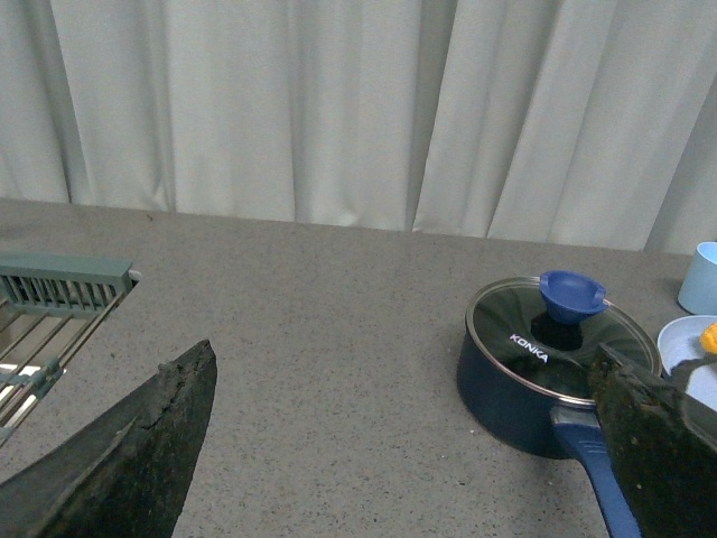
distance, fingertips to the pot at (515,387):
29.9cm
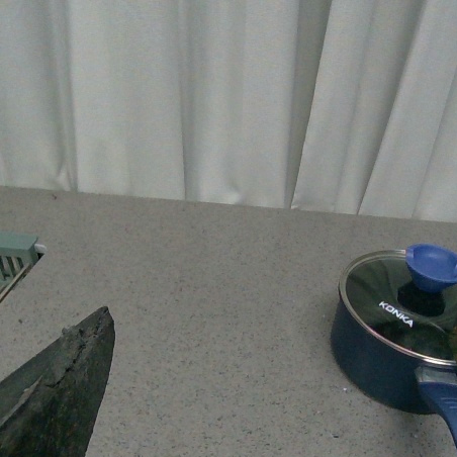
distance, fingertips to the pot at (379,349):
30.2cm
